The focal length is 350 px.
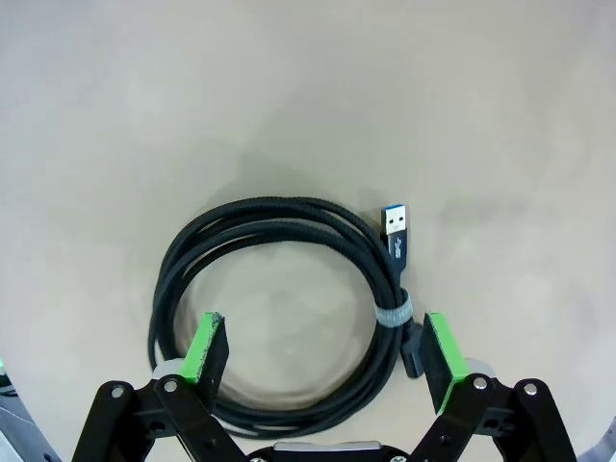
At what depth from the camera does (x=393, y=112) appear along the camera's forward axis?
0.16 meters

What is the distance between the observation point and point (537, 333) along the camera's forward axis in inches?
7.53

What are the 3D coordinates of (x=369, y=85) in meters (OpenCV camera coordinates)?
(0.029, -0.074, 0.156)

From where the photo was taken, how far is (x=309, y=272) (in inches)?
7.15

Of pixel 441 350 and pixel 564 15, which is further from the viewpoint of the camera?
pixel 564 15

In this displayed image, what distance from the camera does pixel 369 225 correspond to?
0.572 feet

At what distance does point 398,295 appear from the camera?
169mm

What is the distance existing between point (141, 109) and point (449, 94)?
0.16m

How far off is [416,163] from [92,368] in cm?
25.3

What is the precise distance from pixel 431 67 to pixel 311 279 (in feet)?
0.42

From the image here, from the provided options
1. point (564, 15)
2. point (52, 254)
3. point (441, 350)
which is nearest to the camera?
point (441, 350)

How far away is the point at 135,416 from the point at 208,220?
0.10 meters

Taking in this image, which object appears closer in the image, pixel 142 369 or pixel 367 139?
pixel 367 139

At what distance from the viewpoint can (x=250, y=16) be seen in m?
0.15

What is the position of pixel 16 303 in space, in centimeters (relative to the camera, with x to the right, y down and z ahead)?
(-22.7, 5.1, 19.5)

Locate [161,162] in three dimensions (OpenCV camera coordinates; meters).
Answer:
(-0.078, -0.039, 0.168)

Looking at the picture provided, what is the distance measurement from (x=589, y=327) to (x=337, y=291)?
196 millimetres

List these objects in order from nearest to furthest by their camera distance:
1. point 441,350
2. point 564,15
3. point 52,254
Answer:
point 441,350
point 564,15
point 52,254

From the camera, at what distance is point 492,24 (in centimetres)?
14.4

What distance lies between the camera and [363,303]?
0.19m

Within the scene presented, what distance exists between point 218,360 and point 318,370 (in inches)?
3.67

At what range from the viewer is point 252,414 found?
0.20 meters

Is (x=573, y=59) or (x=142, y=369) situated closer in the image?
(x=573, y=59)
